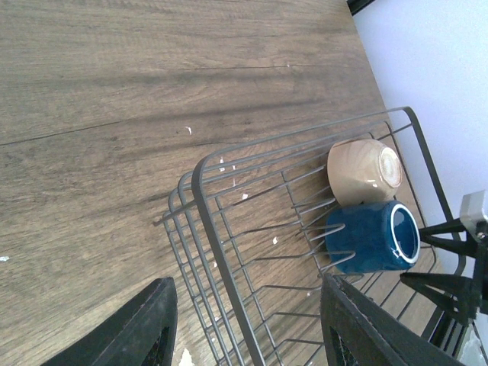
* **the cream bowl at (364, 171) sideways distance from gripper:** Right by 156 mm
* **the cream bowl at (364, 171) offset from the fingertips along pointing direction:** 298 mm
